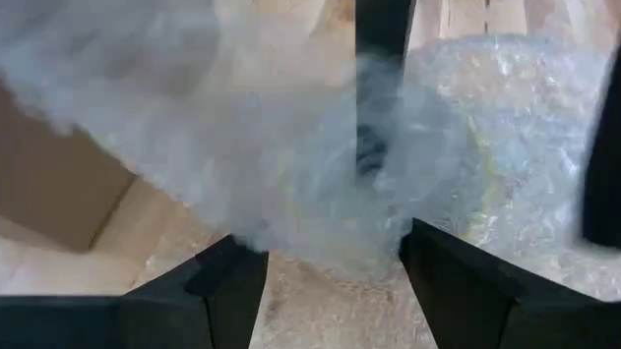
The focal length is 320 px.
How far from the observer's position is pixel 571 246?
0.198 m

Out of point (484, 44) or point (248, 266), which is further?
point (484, 44)

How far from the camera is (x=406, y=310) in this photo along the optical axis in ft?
0.614

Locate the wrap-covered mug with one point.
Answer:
[388, 184]

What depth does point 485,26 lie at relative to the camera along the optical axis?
332 millimetres

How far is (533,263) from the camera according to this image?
19.0 cm

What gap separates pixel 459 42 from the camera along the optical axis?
1.029 feet

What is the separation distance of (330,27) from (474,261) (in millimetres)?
318

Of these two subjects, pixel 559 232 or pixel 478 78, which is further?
pixel 478 78

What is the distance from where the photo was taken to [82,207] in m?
0.211

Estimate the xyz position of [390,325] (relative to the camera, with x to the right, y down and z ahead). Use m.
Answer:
(0.046, 0.088, 0.183)

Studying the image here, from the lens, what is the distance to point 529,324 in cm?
5.3

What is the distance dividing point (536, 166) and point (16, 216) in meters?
0.321

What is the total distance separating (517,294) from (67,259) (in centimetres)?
25.7

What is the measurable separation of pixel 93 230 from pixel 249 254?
7.75 inches

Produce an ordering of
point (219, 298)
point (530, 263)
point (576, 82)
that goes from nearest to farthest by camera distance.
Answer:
1. point (219, 298)
2. point (530, 263)
3. point (576, 82)

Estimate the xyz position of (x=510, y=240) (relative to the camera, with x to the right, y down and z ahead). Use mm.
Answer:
(123, 41, 194)

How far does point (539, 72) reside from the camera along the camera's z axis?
27.9cm
